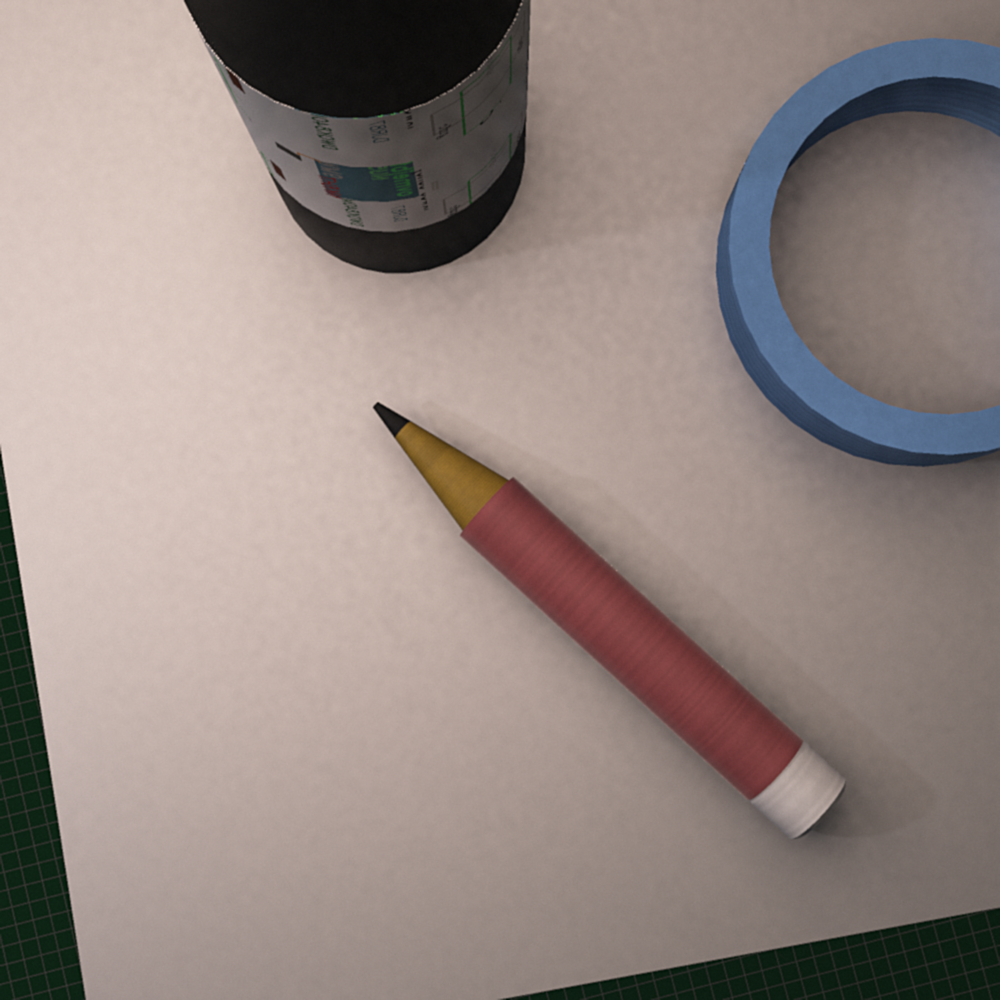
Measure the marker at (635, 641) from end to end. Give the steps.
Real span ≈ 13.5 cm
Edges: (376, 404), (825, 815)
Span in pixels = √((825 - 376)² + (815 - 404)²) = 609 px
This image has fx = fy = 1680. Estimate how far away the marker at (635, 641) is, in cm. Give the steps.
Depth = focal length · real span / span in pixels = 1680 · 13.5 / 609 = 37.2 cm
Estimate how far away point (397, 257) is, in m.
0.379
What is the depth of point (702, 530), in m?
0.389
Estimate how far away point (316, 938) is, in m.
0.381
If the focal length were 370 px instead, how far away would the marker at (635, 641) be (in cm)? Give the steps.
Depth = focal length · real span / span in pixels = 370 · 13.5 / 609 = 8.2 cm
